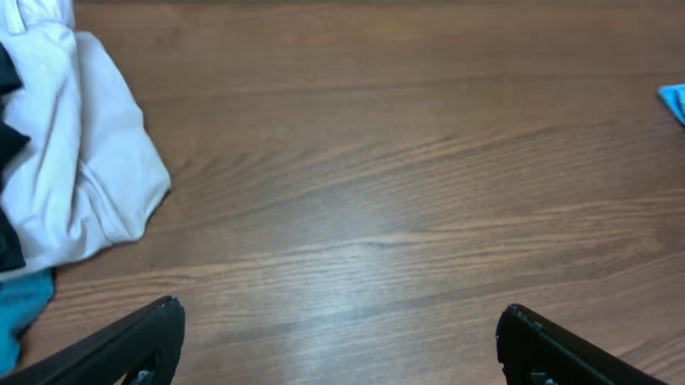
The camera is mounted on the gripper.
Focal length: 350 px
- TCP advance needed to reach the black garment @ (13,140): 7.2 in.
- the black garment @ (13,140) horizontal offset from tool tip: Left: 9.9 in.
